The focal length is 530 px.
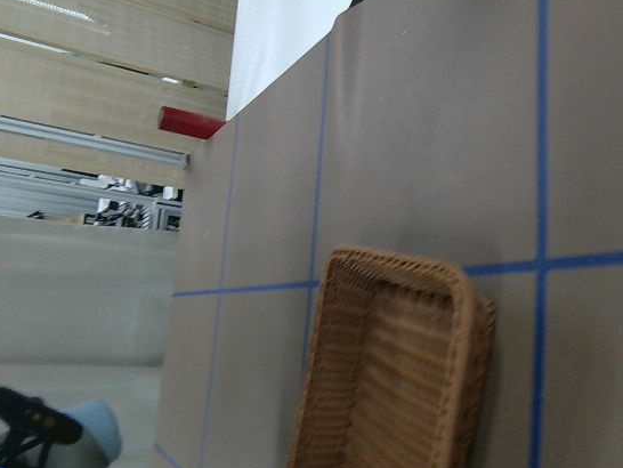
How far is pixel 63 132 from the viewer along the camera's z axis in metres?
1.384

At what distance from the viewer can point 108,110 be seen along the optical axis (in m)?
1.880

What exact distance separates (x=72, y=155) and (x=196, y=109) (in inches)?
19.01

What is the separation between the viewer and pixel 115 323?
1943 mm

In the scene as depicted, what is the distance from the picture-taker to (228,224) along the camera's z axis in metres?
1.162

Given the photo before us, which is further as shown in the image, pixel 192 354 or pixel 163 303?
pixel 163 303

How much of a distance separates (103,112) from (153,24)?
0.438 meters

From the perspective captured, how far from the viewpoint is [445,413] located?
0.428 metres

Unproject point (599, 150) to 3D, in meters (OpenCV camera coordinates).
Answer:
(0.227, -0.066, 0.419)

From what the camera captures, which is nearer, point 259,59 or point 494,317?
point 494,317

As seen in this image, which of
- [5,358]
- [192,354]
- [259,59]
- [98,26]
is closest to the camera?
[192,354]

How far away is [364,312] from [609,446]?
30.5cm

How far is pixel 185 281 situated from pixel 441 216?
3.198 feet

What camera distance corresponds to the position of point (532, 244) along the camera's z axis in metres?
0.461

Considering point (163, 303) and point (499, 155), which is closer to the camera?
point (499, 155)

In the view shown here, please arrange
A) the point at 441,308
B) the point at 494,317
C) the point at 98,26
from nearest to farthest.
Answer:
the point at 494,317 → the point at 441,308 → the point at 98,26

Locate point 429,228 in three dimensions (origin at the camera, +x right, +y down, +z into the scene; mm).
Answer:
(129, -6, 580)

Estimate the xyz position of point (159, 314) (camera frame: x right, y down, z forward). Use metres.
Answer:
(-0.588, 0.311, 2.020)

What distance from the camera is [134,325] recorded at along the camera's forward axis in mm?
1971

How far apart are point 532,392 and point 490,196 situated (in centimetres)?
18.2

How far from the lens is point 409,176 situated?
2.049 feet

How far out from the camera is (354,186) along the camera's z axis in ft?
2.388

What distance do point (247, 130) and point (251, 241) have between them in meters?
0.264
